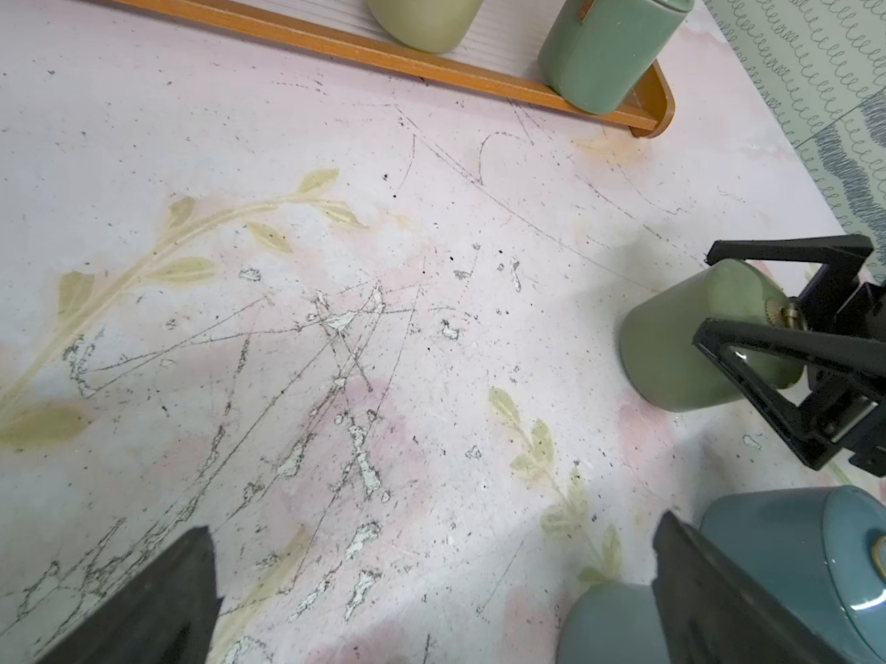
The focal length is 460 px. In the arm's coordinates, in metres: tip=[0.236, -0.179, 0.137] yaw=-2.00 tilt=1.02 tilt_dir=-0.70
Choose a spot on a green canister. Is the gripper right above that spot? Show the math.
Green canister: pixel (684, 332)
Going straight down, the gripper lands at: (320, 557)
Gap right in the picture ≈ 0.190 m
Gap up in the picture ≈ 0.109 m
Picture right, in the arm's axes = (cos(yaw), sin(yaw)) = (cos(-2.00), sin(-2.00)) = (-0.416, -0.909)
Picture up, in the arm's axes = (-sin(yaw), cos(yaw)) = (0.909, -0.416)
Move = gap right × picture right + gap up × picture up = 0.190 × (-0.416, -0.909) + 0.109 × (0.909, -0.416) = (0.020, -0.218) m
Goal = tip + move = (0.236, -0.179) + (0.020, -0.218) = (0.256, -0.397) m
Distance to move = √(0.020² + (-0.218)²) = 0.219 m
Lined up (within 0.02 m)? 0.219 ≥ 0.02, so no
